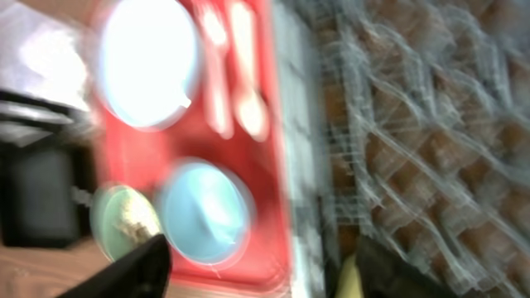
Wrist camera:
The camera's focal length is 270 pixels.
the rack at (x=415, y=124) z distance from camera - 24.8 centimetres
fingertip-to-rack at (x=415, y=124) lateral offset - right: 14.1 centimetres
